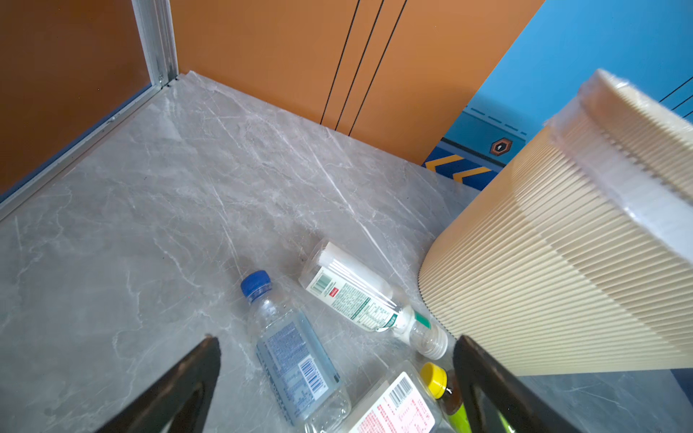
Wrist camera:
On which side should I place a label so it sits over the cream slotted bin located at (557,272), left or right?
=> Right
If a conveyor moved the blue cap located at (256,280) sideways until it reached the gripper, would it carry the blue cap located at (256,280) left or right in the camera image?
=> Right
